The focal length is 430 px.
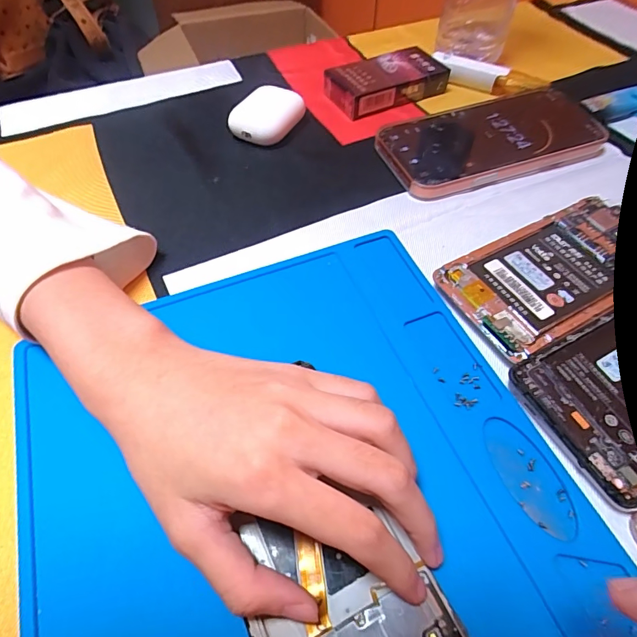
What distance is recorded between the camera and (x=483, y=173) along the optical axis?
307mm

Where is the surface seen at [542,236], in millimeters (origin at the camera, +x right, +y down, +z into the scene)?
(140, -52, 273)

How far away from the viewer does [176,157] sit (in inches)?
13.31

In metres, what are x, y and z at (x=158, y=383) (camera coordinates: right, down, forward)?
(-0.066, 0.027, 0.180)

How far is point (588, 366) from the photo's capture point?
0.218 metres

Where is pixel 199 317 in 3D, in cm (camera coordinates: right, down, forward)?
(-6.9, 0.0, 25.3)

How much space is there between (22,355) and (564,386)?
10.88 inches

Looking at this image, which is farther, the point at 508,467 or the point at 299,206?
the point at 299,206

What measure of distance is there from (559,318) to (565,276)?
32 mm

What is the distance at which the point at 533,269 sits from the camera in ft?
0.840

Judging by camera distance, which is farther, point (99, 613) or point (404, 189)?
point (404, 189)

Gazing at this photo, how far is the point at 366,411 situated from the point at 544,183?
0.251 m

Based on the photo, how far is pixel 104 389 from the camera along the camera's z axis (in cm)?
18.1

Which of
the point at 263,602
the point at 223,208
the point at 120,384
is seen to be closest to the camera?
the point at 263,602

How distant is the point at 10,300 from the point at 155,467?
11.1cm

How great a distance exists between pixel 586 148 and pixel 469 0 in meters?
0.194

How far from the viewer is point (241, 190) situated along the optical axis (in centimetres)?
31.1

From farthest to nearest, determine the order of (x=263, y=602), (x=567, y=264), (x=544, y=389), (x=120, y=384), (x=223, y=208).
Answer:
(x=223, y=208) → (x=567, y=264) → (x=544, y=389) → (x=120, y=384) → (x=263, y=602)

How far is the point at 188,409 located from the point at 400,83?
0.332 m

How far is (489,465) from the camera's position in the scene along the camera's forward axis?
200mm

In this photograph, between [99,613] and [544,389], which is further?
[544,389]

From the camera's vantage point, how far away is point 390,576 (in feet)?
0.490

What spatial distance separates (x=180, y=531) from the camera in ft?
0.517
